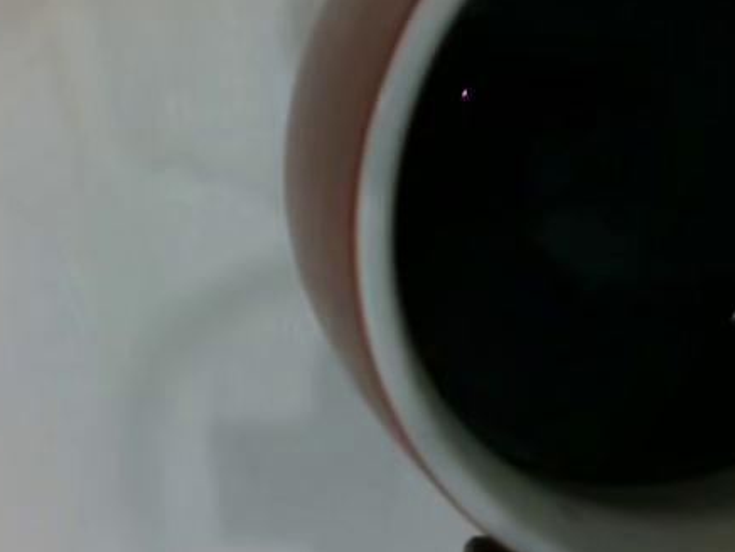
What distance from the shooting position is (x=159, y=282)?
0.196 m

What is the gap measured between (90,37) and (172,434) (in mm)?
76

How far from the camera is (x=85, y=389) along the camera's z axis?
19.9 cm

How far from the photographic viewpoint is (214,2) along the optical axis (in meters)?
0.187

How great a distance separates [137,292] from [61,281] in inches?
0.55

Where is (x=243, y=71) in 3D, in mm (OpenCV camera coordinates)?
(-23, -37, 189)

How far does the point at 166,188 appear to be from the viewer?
19.3cm

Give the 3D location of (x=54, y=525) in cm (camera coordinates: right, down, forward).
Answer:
(-6.2, 5.0, 20.4)

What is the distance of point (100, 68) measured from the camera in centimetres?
18.8

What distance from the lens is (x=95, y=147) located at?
0.190m

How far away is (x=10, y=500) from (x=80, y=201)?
62 millimetres

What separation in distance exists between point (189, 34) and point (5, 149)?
3.9cm

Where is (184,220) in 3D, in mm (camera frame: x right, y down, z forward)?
(-34, -10, 194)

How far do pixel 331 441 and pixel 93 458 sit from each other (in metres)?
0.047

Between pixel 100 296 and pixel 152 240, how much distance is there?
15 mm

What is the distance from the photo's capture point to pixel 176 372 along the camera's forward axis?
7.86 inches

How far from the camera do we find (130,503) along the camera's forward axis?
204mm

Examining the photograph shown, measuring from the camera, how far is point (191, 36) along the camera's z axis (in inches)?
7.39
